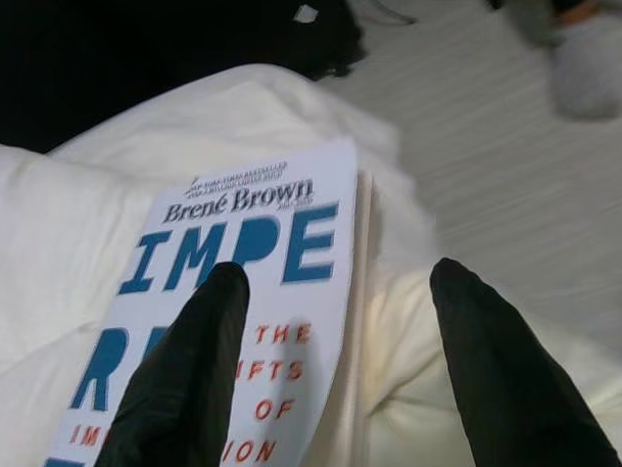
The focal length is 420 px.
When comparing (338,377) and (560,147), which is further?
(560,147)

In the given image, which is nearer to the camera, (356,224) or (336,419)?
(336,419)

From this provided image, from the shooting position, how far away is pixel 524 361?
0.070 m

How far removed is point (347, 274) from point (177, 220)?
10.8cm

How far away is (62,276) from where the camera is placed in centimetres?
23.7

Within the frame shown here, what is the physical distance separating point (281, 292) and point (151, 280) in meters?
0.072

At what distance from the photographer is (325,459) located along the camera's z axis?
12.8 cm

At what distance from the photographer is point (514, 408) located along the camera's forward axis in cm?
6.6

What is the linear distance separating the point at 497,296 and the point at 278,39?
3.158 feet

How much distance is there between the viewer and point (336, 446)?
5.13 inches

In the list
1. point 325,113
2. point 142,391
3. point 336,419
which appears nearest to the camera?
point 142,391

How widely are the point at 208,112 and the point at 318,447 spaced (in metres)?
0.307

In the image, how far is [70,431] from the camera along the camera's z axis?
0.160m

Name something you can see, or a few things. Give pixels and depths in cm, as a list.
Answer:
- paperback book [272, 304]: 16.1 cm

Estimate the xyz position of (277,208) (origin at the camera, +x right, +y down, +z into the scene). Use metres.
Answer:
(-0.016, -0.011, 0.195)

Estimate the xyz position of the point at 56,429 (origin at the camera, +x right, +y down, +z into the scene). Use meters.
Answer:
(-0.100, 0.077, 0.164)

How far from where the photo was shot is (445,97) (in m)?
0.898

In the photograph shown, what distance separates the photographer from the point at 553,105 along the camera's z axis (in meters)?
0.806
